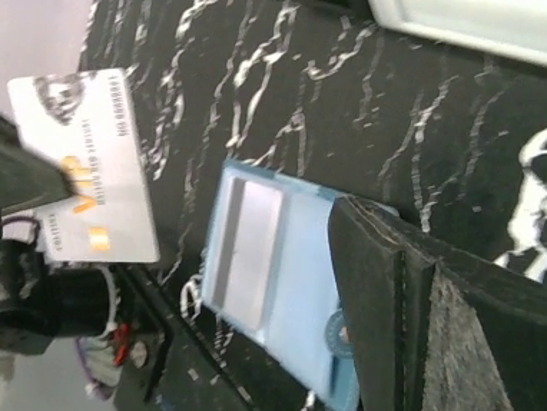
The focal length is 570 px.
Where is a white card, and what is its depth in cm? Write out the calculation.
Location: (73, 118)
Opposite edges: (66, 76), (100, 261)
Size in pixels = √((100 - 66)² + (261 - 76)²) = 188 px
Actual size ≈ 8.3 cm
Depth = focal length × actual size / size in pixels = 570 × 8.3 / 188 = 25.2 cm
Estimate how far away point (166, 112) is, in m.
0.49
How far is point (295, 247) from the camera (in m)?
0.31
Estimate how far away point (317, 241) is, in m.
0.30
